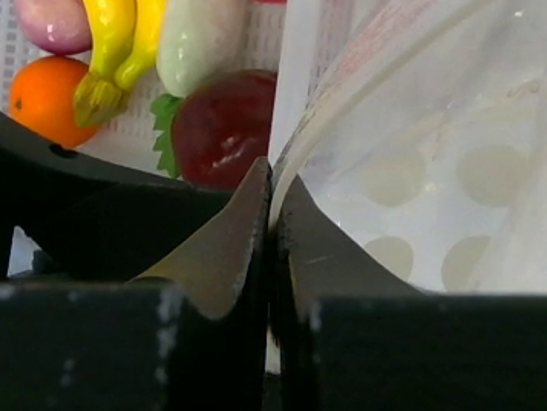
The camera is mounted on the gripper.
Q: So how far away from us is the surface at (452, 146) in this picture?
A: The surface at (452, 146) sits about 31.9 cm away.
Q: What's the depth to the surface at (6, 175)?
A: Approximately 19.4 cm.
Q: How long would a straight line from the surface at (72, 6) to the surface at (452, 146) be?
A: About 26.4 cm apart.
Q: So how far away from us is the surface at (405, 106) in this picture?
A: About 33.4 cm.
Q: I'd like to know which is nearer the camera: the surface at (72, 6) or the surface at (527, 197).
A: That would be the surface at (527, 197).
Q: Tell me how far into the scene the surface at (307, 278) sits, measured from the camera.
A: 8.2 cm from the camera.
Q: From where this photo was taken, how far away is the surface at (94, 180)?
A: Close to 19.9 cm.
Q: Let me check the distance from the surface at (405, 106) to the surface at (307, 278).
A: Just about 27.0 cm.
